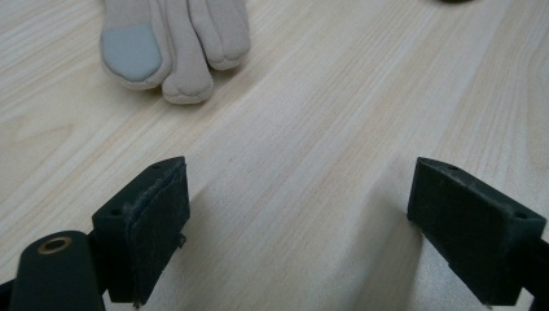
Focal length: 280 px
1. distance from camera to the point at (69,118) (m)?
Roughly 0.122 meters.
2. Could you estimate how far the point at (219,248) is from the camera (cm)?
The point at (219,248) sits about 9.8 centimeters away.
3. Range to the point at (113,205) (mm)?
It's 61 millimeters away.
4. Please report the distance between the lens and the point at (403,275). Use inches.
3.7 inches or so.
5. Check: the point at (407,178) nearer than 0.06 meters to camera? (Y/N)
N.
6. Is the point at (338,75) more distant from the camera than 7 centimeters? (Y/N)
Y.
